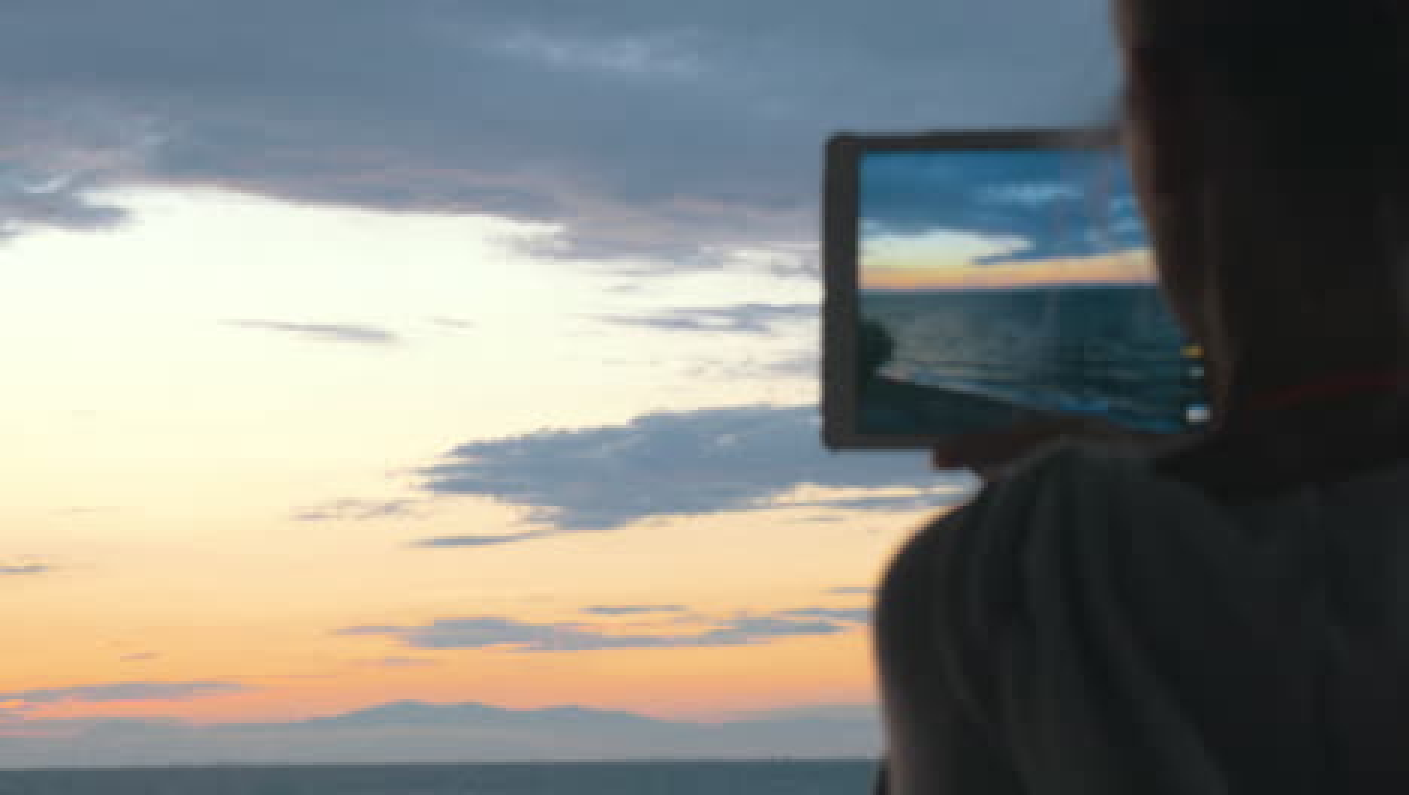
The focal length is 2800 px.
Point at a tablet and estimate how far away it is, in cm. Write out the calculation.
Pixel: (992, 290)
Edges: (826, 251), (1199, 350)
Apparent span = √((1199 − 826)² + (350 − 251)²) = 386 px
Actual span ≈ 20.5 cm
Distance from the camera = focal length × actual span / apparent span = 2800 × 20.5 / 386 = 148.7 cm
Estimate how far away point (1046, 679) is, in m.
1.078
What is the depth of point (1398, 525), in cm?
107.4
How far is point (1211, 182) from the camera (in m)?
1.136
